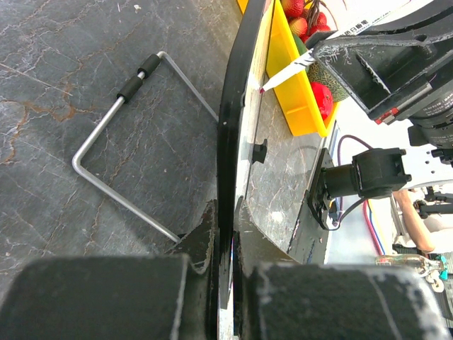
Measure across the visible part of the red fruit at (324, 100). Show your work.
Real span ≈ 5.8 cm
Opposite edges: (319, 83), (329, 114)
Span in pixels = √((329 − 319)² + (114 − 83)²) = 33 px
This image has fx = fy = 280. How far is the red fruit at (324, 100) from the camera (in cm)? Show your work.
Depth = focal length × real span / span in pixels = 280 × 5.8 / 33 = 49.2 cm
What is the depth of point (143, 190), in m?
0.224
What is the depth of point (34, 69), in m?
0.175
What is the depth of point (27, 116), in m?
0.167
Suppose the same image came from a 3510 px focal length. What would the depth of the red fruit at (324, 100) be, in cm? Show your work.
Depth = focal length × real span / span in pixels = 3510 × 5.8 / 33 = 616.9 cm
